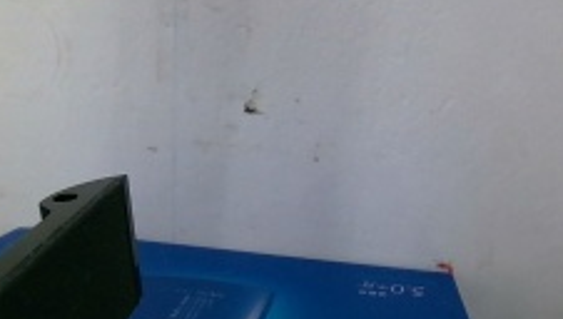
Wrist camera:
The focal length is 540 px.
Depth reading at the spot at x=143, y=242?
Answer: 30.4 cm
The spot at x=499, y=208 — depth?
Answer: 27.7 cm
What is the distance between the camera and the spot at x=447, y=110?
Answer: 27.1 cm
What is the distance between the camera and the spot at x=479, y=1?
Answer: 25.9 cm
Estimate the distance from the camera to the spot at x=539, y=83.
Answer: 26.3 cm
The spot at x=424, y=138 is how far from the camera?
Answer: 27.6 cm
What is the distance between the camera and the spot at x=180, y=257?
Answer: 28.5 cm
